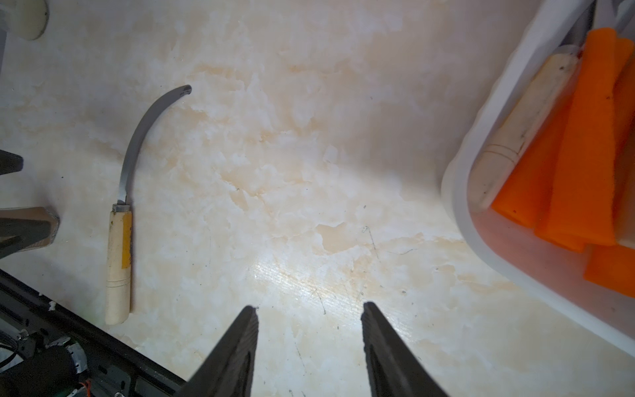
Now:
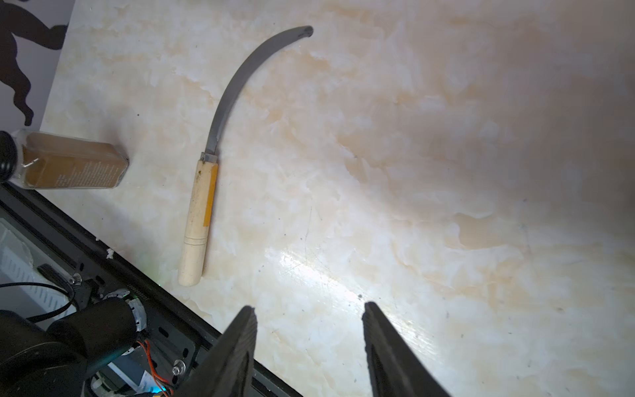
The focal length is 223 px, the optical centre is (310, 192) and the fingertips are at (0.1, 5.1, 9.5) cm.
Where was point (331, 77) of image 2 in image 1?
[210, 125]
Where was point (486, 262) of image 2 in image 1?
[345, 262]
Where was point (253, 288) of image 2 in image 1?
[174, 316]
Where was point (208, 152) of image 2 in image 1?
[119, 203]
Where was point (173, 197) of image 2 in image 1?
[100, 245]
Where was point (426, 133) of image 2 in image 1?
[286, 162]
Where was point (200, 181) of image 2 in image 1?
[113, 230]
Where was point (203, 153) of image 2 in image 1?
[114, 205]
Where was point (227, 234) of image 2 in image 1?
[147, 271]
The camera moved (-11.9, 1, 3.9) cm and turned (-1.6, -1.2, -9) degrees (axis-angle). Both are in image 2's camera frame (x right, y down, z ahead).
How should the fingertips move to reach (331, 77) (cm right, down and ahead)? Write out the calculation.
Match in image 1: (210, 125)
Lens distortion: small
Without the rotation = (210, 125) rotated by (1.6, 1.2, 9) degrees = (227, 104)
Shift in x = 227 − 331 = -104 px
Pixels from centre = 227 − 310 = -83 px
Depth = (focal length × move right − pixels from centre × move ahead) ÷ shift = (223 × (-11.9) − (-83) × 3.9) ÷ (-104) = (-2653.7 − (-323.7)) ÷ (-104) = -2330 ÷ (-104) = 22.4 cm
Right of the camera ≈ 2.1 cm
Down from the camera ≈ -10.8 cm
Offset = (right, down, depth) − fingertips = (2.1, -10.8, 22.4) − (0.1, 5.1, 9.5) = (2.0, -15.9, 12.9) cm
Is that point where the fingertips would close? no
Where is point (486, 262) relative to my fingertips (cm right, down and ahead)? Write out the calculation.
Match in image 1: (345, 262)
Lens distortion: small
Without the rotation = (345, 262) rotated by (1.6, 1.2, 9) degrees = (339, 260)
Shift in x = 339 − 486 = -147 px
Pixels from centre = 339 − 310 = 29 px
Depth = (focal length × move right − pixels from centre × move ahead) ÷ shift = (223 × (-11.9) − 29 × 3.9) ÷ (-147) = (-2653.7 − 113.1) ÷ (-147) = -2766.8 ÷ (-147) = 18.8 cm
Right of the camera ≈ 14.9 cm
Down from the camera ≈ 5.5 cm
Offset = (right, down, depth) − fingertips = (14.9, 5.5, 18.8) − (0.1, 5.1, 9.5) = (14.8, 0.4, 9.3) cm
Is that point where the fingertips would close? no
